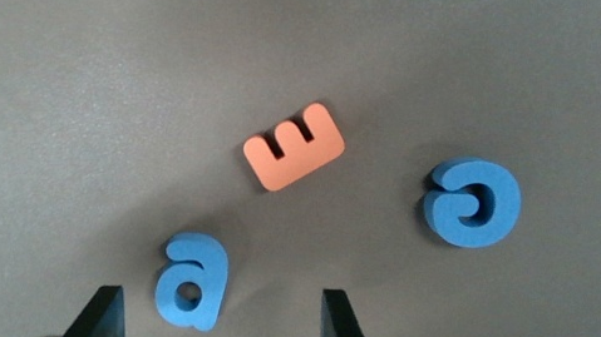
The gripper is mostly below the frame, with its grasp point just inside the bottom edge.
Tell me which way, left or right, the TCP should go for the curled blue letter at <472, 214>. right
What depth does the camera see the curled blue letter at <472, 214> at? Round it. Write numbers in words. eighteen centimetres
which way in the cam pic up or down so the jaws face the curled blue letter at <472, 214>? up
